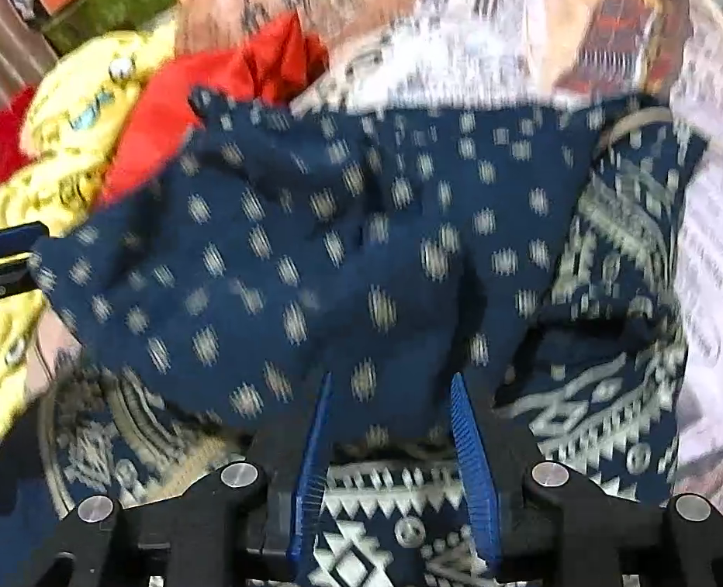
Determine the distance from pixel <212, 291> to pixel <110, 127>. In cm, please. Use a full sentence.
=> The distance separating pixel <212, 291> and pixel <110, 127> is roughly 49.3 centimetres.
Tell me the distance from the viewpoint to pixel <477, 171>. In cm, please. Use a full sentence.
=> The camera is separated from pixel <477, 171> by 26.0 centimetres.
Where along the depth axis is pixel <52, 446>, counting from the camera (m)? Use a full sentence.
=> The camera is separated from pixel <52, 446> by 0.234 metres.
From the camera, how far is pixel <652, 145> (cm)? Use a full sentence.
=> Seen from the camera, pixel <652, 145> lies at a depth of 24.1 centimetres.
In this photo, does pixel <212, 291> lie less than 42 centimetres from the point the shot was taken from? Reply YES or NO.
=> YES.
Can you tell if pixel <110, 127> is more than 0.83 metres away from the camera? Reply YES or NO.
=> NO.
